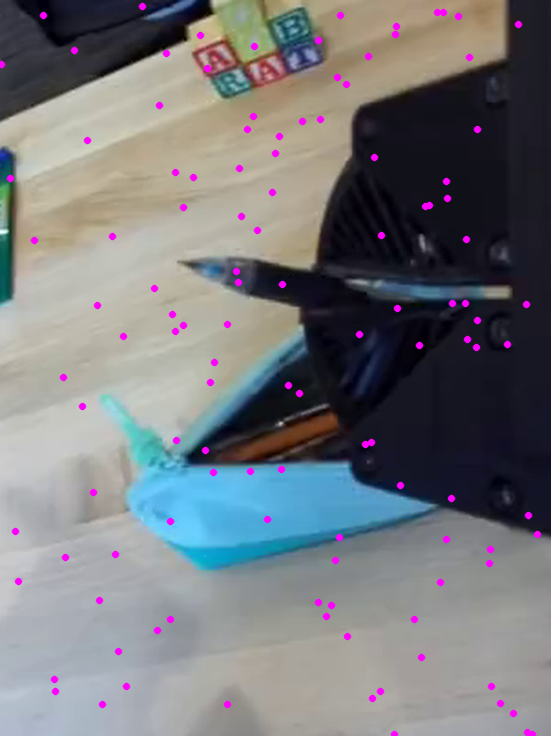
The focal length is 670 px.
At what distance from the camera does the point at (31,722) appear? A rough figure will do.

430 mm

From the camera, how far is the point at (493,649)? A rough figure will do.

358 mm

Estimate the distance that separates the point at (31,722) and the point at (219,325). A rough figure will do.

273 mm

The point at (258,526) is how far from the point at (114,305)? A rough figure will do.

225 mm

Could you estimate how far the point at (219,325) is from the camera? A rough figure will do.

475 mm

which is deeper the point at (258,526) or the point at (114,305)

The point at (114,305)

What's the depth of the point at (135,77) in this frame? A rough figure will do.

594 mm

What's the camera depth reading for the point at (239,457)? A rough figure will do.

381 mm

